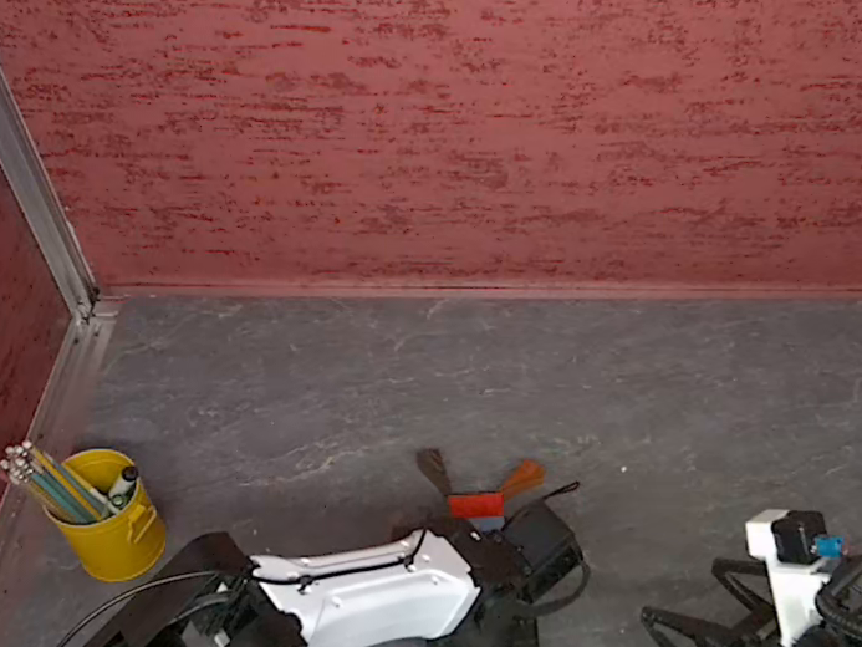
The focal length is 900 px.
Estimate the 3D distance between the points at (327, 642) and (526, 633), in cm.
31.8
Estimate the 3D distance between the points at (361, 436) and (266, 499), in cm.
13.6
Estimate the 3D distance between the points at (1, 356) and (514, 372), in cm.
62.4
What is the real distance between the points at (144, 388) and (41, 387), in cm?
16.7
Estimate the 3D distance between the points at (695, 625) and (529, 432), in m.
0.459
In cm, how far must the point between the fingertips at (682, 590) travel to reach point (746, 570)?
5.6
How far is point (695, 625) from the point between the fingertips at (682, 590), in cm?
7.8
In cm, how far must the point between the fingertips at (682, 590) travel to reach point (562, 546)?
10.3
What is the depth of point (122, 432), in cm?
109.1
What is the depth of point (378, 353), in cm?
117.4
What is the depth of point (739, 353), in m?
1.177
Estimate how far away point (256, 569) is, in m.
0.522
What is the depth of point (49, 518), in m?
0.884
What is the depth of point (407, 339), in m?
1.188
